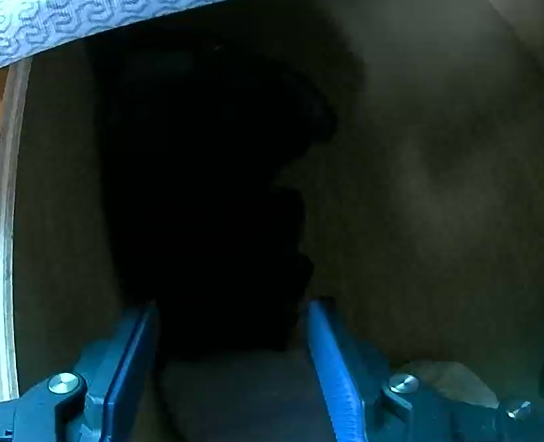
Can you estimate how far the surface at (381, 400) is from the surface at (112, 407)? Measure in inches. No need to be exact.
2 inches
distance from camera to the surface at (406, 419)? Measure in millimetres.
Around 70 millimetres.
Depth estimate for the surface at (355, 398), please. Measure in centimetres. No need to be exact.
Estimated at 8 centimetres.
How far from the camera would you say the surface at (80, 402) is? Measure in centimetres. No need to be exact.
About 7 centimetres from the camera.
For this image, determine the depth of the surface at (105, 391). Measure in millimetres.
Close to 68 millimetres.
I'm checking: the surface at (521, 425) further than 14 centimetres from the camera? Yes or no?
no
